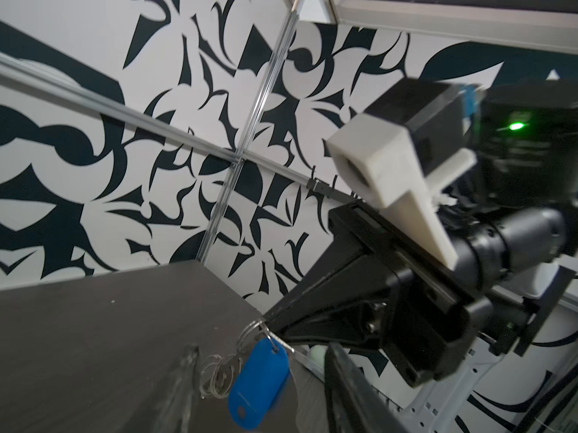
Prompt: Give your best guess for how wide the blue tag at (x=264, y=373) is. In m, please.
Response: That'd be about 0.021 m.

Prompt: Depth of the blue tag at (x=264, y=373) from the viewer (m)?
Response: It's about 0.127 m away.

